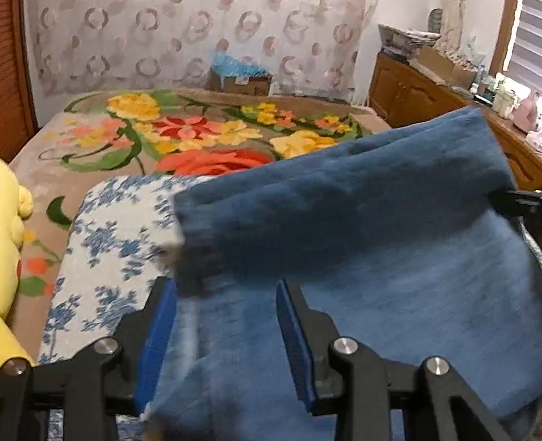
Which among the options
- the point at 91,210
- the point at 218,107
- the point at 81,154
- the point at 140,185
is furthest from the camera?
the point at 218,107

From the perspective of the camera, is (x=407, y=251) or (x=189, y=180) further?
(x=189, y=180)

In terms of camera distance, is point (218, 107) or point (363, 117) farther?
point (363, 117)

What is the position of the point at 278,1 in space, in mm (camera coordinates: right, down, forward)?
(94, -1359, 1640)

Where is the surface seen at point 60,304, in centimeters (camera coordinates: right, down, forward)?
(-16.7, 7.1, 20.8)

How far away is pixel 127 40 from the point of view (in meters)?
1.549

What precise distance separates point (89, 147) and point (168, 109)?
1.383 feet

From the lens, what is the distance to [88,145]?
80.1cm

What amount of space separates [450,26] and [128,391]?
239.2cm

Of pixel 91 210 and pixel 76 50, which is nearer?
pixel 91 210

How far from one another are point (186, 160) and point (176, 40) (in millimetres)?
1235

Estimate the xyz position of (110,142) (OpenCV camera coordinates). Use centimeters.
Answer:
(-48.8, -24.0, 85.9)

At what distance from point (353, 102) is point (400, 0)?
3.003 ft

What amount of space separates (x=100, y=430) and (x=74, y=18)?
2.120 m

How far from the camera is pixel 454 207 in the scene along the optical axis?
0.205 m

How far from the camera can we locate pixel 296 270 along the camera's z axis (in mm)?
204

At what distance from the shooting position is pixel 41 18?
124.5 centimetres

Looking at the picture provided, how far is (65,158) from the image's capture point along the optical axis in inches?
28.05

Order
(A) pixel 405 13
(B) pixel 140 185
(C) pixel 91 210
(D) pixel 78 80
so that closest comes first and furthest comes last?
(C) pixel 91 210, (B) pixel 140 185, (D) pixel 78 80, (A) pixel 405 13

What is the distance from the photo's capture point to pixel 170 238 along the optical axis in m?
0.293

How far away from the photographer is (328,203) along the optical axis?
0.667ft

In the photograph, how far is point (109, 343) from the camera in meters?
0.072

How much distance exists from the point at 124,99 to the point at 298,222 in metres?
1.175
